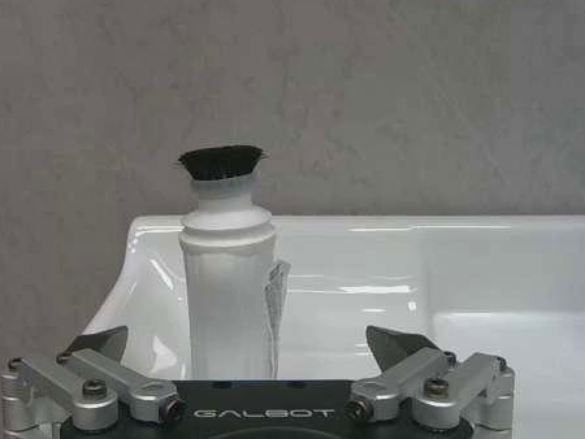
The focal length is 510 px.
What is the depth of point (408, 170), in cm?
38.7
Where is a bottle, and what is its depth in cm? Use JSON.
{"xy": [229, 291], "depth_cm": 19.6}
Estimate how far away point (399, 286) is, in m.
0.360
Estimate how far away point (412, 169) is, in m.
0.386
